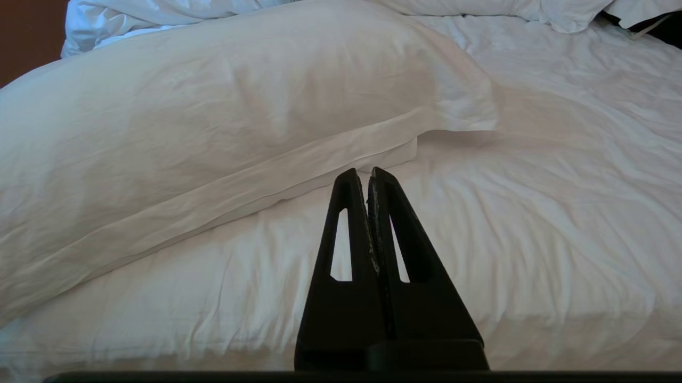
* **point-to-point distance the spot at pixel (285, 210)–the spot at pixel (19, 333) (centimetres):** 33
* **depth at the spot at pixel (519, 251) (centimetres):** 42
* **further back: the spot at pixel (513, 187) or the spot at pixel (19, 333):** spot at pixel (513, 187)
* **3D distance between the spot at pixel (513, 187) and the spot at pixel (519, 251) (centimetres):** 13
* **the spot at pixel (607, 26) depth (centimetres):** 100
